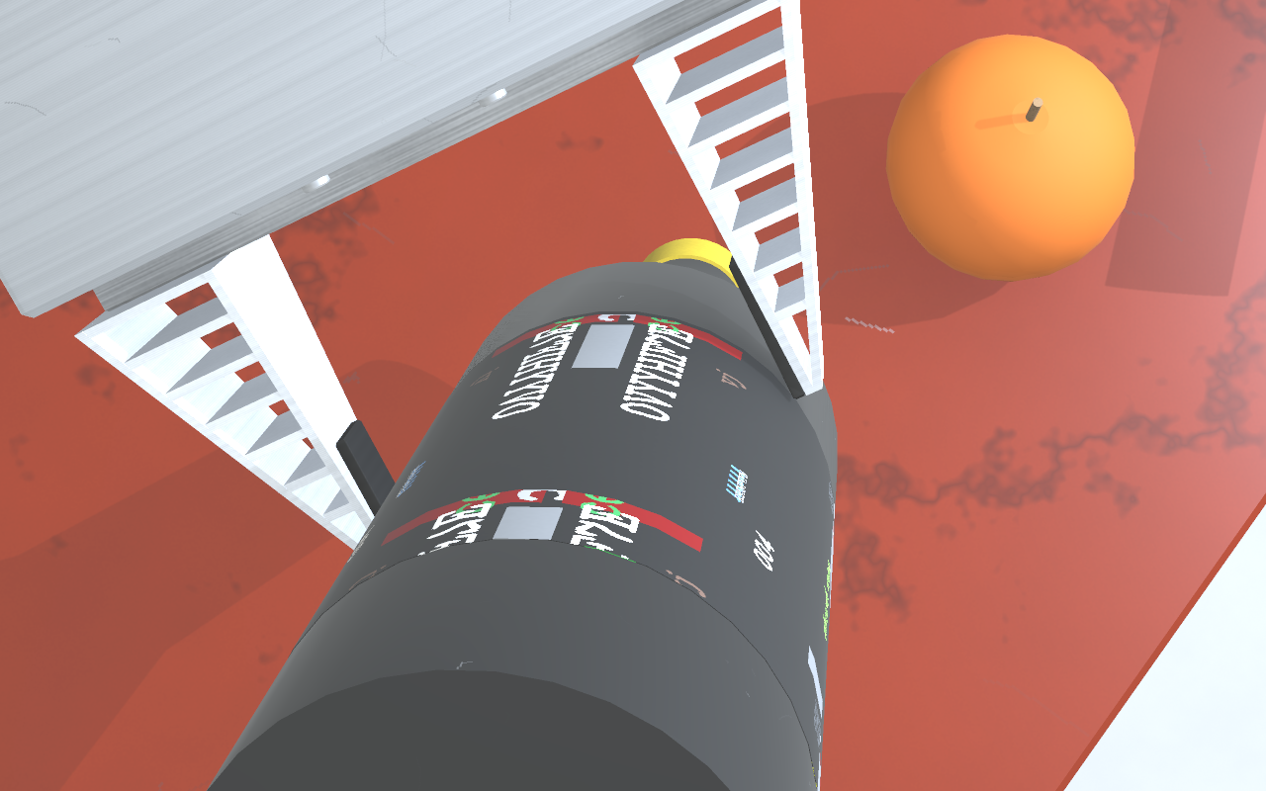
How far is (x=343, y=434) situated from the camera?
1.302ft

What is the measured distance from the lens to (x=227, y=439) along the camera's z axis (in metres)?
0.39

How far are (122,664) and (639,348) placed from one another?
0.866ft

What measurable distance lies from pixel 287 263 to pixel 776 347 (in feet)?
0.84

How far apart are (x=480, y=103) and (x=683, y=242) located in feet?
0.58

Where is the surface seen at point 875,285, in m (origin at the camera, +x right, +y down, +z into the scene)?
(0.067, -0.030, 0.604)

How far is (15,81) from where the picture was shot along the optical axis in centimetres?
36.3

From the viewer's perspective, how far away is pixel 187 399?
390 mm

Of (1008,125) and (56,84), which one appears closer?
(56,84)

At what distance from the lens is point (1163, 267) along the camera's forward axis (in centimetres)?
60.6

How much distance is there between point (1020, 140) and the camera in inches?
21.71

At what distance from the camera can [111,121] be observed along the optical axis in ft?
1.19

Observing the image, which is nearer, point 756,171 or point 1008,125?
point 756,171

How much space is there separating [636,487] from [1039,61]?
0.29m

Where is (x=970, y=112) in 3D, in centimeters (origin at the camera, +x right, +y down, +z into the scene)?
(8.6, -7.2, 55.5)

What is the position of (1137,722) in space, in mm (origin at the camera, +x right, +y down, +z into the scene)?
(292, 189, 1264)

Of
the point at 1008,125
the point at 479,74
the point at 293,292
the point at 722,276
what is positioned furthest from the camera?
the point at 1008,125

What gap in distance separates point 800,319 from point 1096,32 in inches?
4.77

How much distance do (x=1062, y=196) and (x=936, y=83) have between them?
0.04 meters

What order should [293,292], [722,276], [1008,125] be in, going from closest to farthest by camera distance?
[293,292] → [722,276] → [1008,125]

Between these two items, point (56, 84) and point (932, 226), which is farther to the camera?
point (932, 226)

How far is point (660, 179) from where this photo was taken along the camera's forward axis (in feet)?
2.00

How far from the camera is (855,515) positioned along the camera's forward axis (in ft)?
1.93
